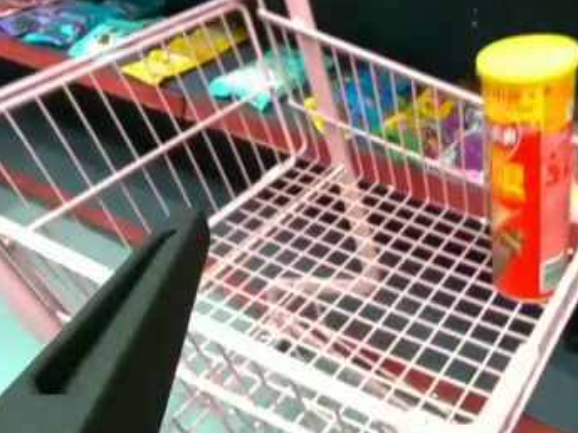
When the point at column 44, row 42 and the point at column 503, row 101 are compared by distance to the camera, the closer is the point at column 503, row 101.
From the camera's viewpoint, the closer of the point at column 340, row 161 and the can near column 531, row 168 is the can near column 531, row 168.
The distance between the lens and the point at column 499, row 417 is 28.1 centimetres.
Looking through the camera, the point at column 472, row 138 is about 77.2 centimetres away.
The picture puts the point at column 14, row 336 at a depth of 139.3 centimetres.
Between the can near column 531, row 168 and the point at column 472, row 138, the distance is 41.0 centimetres.
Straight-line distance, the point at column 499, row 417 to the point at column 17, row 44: 129.3 centimetres.
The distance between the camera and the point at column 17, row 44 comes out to 128.3 centimetres.
